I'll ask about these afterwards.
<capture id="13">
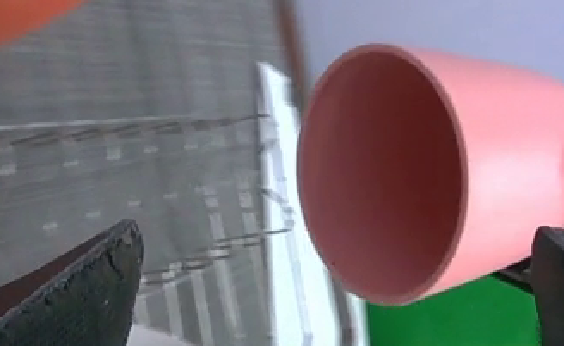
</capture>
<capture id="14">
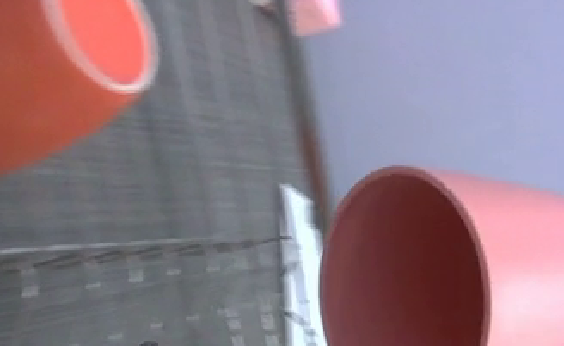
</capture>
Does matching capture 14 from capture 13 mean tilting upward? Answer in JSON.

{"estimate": "yes"}

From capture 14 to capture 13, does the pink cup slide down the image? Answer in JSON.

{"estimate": "no"}

